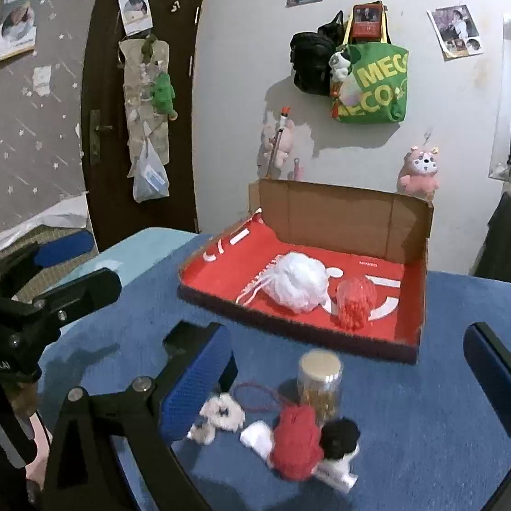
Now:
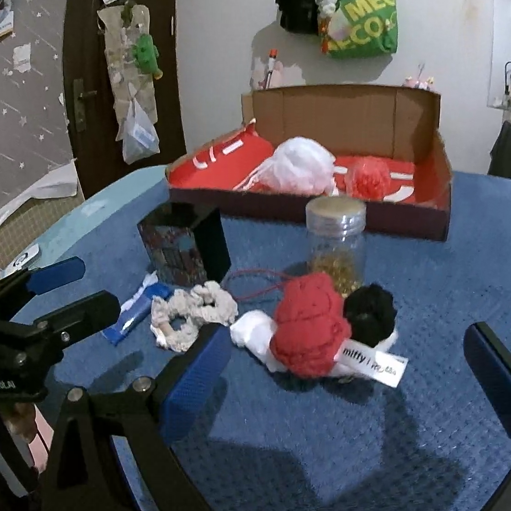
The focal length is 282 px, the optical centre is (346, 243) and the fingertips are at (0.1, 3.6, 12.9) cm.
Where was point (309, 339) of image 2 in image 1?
[296, 458]
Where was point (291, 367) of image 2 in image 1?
[283, 472]
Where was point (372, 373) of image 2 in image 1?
[333, 483]
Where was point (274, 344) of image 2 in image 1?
[272, 457]
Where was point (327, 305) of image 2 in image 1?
[309, 438]
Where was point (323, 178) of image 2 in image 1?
[317, 295]
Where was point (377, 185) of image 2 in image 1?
[362, 310]
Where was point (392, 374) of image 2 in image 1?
[346, 485]
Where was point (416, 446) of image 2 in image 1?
out of view
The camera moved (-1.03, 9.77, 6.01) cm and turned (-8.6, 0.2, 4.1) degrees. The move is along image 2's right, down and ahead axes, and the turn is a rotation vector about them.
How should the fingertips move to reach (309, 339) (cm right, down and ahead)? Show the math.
In image 1: (296, 458)
Lens distortion: too large to triangulate
Depth by eye ≈ 13.4 cm
Right of the camera = (x - centre x) × depth / focal length = (309 - 346) × 13.4 / 282 = -1.8 cm
Down from the camera = (y - centre y) × depth / focal length = (339 - 243) × 13.4 / 282 = 4.6 cm
From the fingertips = (right, down, depth) - fingertips = (-1.8, 4.6, 13.4) - (0.1, 3.6, 12.9) = (-1.9, 1.0, 0.5) cm
Between the fingers? maybe
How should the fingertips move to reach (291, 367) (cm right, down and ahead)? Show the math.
In image 1: (283, 472)
Lens distortion: too large to triangulate
Depth by eye ≈ 13.2 cm
Right of the camera ≈ -2.8 cm
Down from the camera ≈ 6.3 cm
From the fingertips = (right, down, depth) - fingertips = (-2.8, 6.3, 13.2) - (0.1, 3.6, 12.9) = (-2.9, 2.7, 0.3) cm
Between the fingers? no
